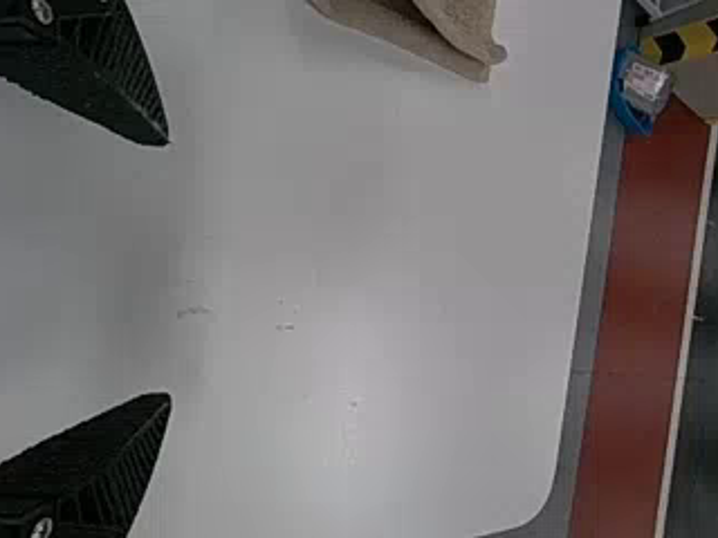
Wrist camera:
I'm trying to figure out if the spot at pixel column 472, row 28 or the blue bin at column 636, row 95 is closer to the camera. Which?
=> the spot at pixel column 472, row 28
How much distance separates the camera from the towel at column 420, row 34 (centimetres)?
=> 27.6 cm
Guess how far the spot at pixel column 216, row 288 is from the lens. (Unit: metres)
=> 0.230 m
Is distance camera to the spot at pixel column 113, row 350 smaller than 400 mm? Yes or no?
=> yes
